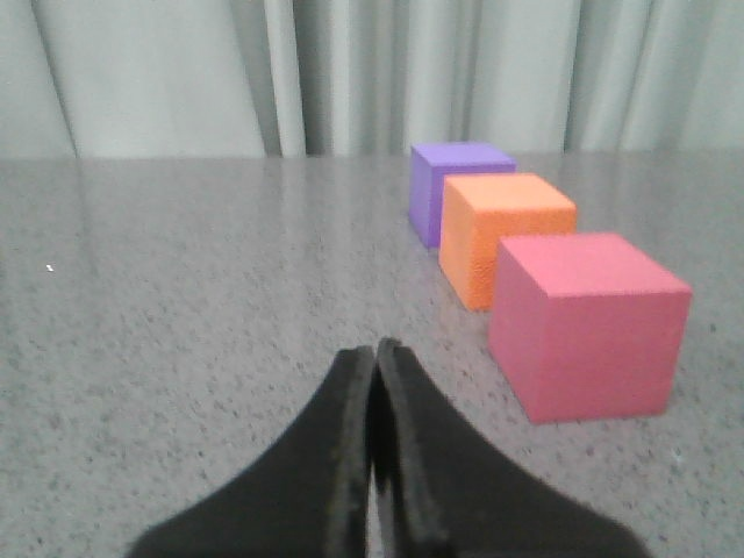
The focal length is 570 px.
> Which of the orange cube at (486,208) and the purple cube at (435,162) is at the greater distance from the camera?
The purple cube is the farther one.
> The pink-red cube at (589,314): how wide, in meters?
That'd be about 0.084 m.
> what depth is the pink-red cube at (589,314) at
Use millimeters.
It's 224 mm away.
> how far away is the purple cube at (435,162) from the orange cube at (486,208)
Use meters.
Somewhere around 0.101 m.
